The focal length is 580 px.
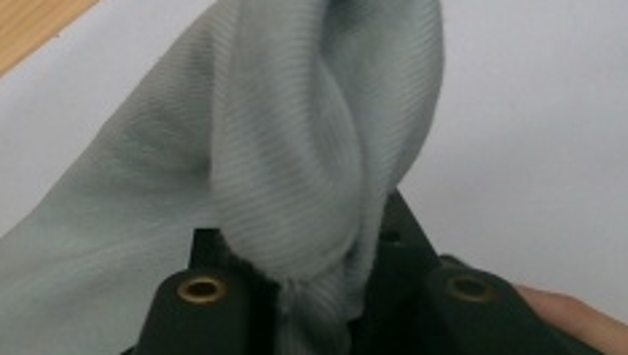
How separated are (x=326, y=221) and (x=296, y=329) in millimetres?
18

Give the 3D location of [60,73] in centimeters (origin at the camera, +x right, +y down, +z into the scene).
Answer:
(-16.3, -6.6, 35.4)

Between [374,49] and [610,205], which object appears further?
[610,205]

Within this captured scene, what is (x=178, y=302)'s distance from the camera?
71mm

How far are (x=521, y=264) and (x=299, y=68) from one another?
29.8 cm

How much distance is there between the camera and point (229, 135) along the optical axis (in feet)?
0.256

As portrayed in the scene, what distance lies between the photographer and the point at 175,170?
0.467 ft

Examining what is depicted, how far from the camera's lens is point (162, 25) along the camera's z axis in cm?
36.3

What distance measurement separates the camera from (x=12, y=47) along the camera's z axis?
0.378 m

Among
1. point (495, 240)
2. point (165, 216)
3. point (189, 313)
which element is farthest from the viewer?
point (495, 240)

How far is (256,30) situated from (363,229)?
31 millimetres

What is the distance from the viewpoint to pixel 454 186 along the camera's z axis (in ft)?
1.148

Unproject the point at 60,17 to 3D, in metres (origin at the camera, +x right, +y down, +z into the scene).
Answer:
(-0.177, -0.111, 0.384)

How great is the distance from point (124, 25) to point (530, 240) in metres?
0.277

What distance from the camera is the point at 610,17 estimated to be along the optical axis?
1.226 ft

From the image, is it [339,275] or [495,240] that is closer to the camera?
[339,275]

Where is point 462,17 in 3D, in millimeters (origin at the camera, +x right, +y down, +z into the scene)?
(90, -99, 371)

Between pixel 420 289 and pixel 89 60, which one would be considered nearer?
pixel 420 289

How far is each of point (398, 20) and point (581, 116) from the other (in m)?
0.311

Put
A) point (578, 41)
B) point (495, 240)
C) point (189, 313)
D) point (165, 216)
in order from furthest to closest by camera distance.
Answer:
point (578, 41)
point (495, 240)
point (165, 216)
point (189, 313)

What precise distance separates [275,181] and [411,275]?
0.078 feet

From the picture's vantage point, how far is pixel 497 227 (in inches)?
13.63

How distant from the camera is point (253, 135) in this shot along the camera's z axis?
0.251 feet
